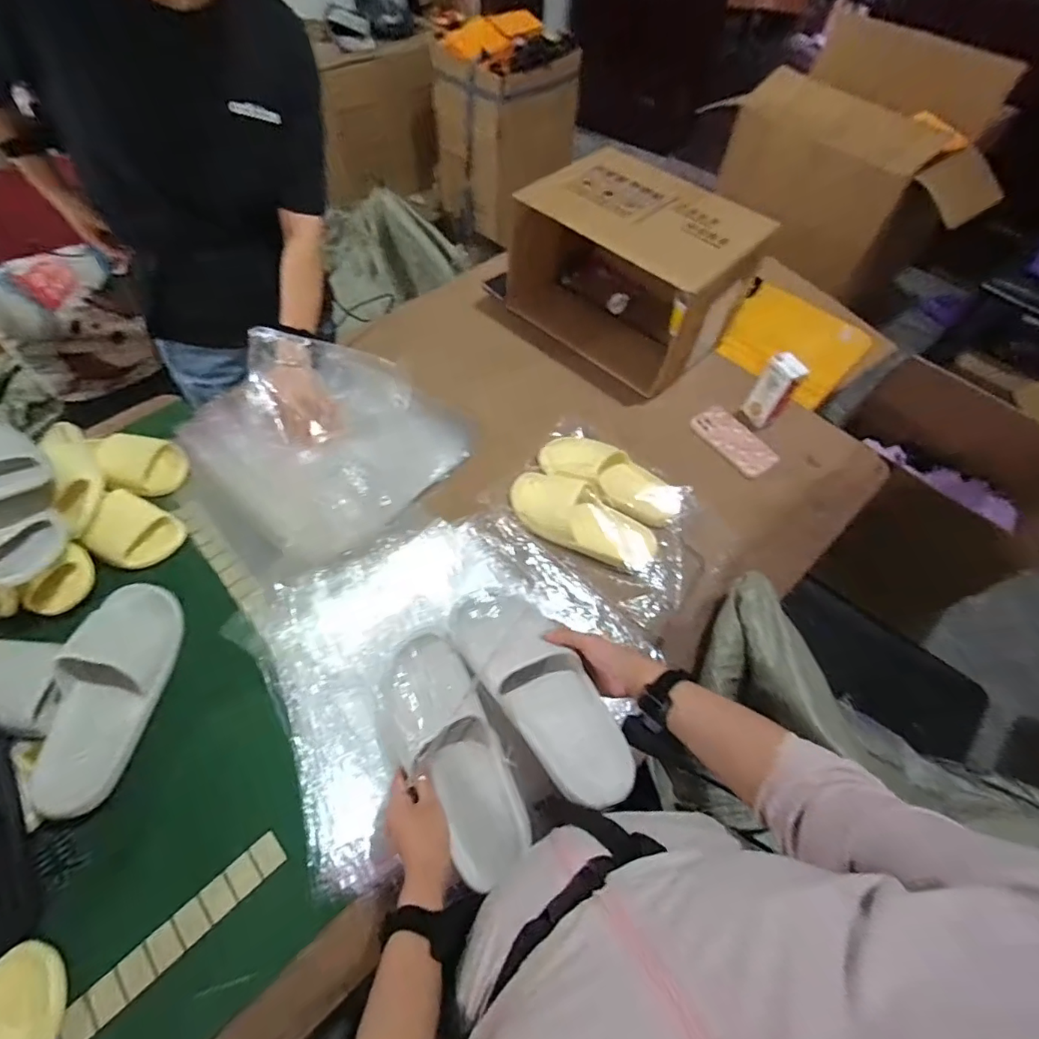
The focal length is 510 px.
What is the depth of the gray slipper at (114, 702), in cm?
65.2
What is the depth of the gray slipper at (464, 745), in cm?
56.6
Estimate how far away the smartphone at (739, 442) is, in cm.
95.4
